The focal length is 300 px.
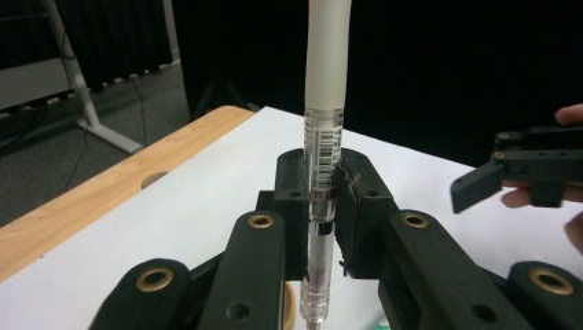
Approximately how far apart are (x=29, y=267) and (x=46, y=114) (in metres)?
1.906

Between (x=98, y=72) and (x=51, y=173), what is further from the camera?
(x=98, y=72)

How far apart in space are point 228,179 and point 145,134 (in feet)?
4.658

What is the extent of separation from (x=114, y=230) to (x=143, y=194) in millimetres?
58

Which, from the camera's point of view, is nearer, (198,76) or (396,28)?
(396,28)

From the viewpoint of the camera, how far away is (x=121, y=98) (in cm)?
192.6

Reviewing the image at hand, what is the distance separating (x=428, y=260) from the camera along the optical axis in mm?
59

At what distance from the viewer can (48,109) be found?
176.5 centimetres

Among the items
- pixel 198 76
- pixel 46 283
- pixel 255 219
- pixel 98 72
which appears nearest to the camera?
pixel 255 219

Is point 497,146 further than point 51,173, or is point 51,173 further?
point 51,173

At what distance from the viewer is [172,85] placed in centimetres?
213.2

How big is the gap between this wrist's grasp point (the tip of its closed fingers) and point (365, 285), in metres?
0.205

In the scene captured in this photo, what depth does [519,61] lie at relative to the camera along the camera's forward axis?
60.8cm

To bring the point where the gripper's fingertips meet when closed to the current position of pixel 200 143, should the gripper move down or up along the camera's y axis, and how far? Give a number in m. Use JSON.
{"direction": "up", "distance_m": 0.044}

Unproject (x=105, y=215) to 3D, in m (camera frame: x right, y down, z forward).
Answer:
(-0.206, 0.055, 0.328)

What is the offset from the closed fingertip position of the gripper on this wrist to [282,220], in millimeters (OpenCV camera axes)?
(-12, 6, -42)

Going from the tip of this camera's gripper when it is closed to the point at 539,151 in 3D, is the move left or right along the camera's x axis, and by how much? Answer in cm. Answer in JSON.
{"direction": "right", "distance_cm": 15.6}

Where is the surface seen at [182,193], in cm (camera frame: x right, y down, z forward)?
(-13.4, 3.4, 36.5)

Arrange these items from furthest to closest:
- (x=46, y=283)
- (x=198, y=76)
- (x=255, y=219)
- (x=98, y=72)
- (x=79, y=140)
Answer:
(x=98, y=72)
(x=79, y=140)
(x=198, y=76)
(x=46, y=283)
(x=255, y=219)

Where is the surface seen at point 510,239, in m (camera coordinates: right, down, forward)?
(0.248, 0.084, 0.335)

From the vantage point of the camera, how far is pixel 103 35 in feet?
6.272

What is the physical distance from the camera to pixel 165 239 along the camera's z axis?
30.7 cm

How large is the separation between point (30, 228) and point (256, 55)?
0.965m

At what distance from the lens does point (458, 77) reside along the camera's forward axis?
685mm

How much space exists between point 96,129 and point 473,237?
1.736 m

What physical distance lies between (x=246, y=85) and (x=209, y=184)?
0.951 meters

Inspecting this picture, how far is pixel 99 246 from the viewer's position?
0.966 ft
